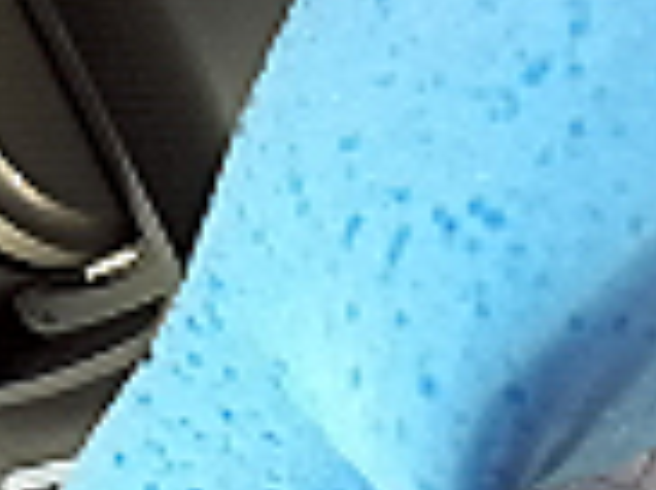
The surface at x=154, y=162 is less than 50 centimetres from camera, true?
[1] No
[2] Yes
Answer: 2
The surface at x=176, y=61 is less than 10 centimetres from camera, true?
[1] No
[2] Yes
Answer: 1
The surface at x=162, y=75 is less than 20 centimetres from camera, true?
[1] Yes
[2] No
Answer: 2
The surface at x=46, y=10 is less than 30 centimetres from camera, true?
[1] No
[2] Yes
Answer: 2
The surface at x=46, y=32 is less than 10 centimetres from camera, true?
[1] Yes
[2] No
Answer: 2
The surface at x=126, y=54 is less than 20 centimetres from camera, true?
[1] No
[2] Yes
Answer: 1
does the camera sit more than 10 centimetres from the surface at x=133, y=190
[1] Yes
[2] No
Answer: 1
